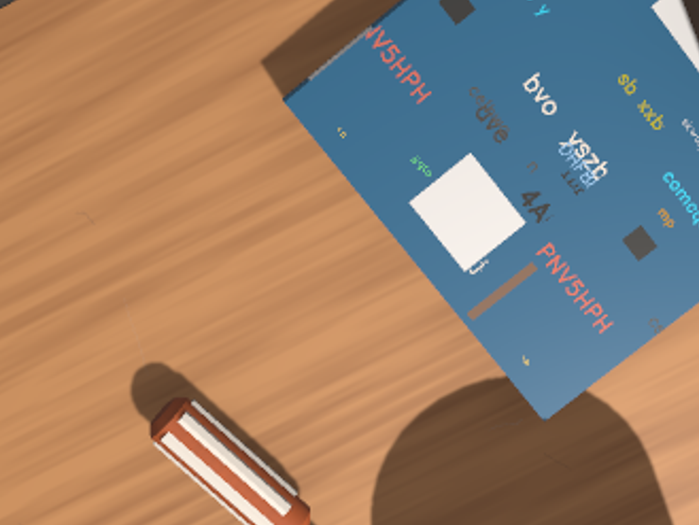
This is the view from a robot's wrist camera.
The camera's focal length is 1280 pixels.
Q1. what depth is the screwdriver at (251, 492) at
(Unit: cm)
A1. 41.9 cm from the camera.

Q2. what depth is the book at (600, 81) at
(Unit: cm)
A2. 40.4 cm from the camera.

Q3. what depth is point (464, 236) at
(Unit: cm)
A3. 41.1 cm from the camera.

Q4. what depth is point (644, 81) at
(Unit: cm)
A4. 40.4 cm from the camera.

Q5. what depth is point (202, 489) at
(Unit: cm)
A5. 43.8 cm from the camera.

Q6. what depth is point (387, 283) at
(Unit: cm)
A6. 42.8 cm from the camera.

